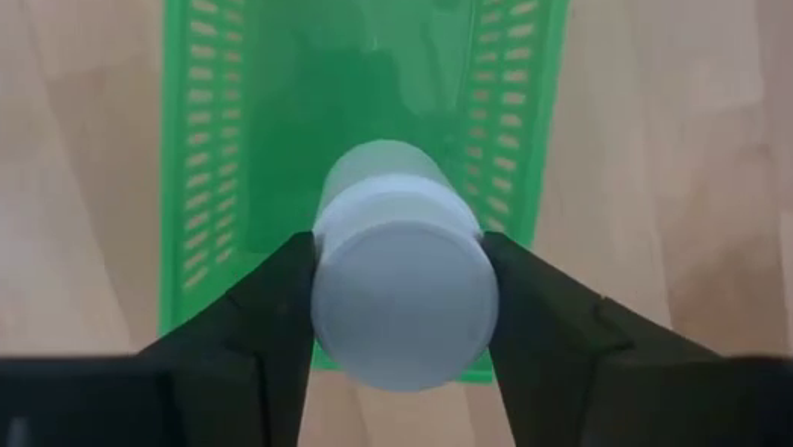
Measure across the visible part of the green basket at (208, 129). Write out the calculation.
Actual size: about 11.4 cm
Edge pixels: (162, 118), (550, 118)
Apparent size = 550 - 162 = 388 px
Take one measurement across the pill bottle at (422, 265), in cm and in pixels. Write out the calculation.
Actual size: about 3.0 cm
Edge pixels: (317, 265), (491, 265)
Apparent size = 491 - 317 = 174 px
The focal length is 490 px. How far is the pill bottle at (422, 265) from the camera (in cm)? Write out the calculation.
Depth = focal length * actual size / apparent size = 490 * 3.0 / 174 = 8.4 cm
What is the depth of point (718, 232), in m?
0.201
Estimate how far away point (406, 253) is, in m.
0.086
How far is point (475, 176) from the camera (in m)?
0.184
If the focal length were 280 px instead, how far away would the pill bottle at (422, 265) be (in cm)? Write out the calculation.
Depth = focal length * actual size / apparent size = 280 * 3.0 / 174 = 4.8 cm
